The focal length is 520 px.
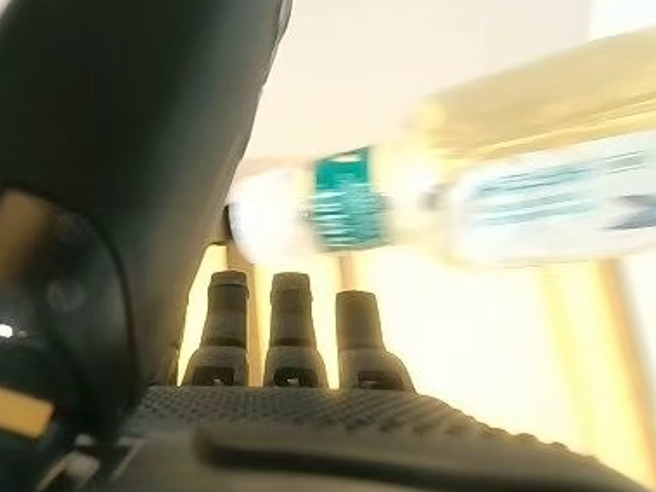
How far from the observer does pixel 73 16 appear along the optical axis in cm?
5.5

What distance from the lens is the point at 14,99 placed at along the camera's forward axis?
4.9 centimetres

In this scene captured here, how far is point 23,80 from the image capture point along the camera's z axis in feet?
0.164

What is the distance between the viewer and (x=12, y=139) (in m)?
0.047

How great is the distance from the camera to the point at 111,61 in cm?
5.5

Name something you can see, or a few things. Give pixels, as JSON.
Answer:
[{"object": "bottle", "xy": [603, 182]}]

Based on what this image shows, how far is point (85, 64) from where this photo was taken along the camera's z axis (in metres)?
0.053

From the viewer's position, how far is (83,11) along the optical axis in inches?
2.17
